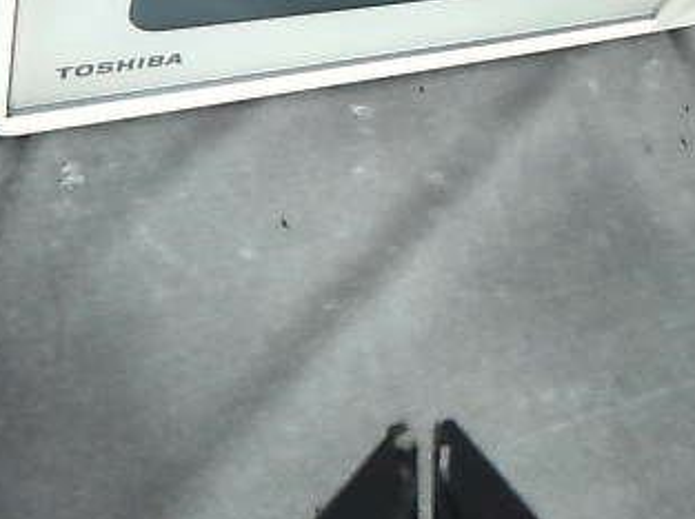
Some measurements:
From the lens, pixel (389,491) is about 10 centimeters away.
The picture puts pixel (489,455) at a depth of 37 centimeters.
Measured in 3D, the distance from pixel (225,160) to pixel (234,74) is 4 centimeters.
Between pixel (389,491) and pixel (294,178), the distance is 31 centimeters.
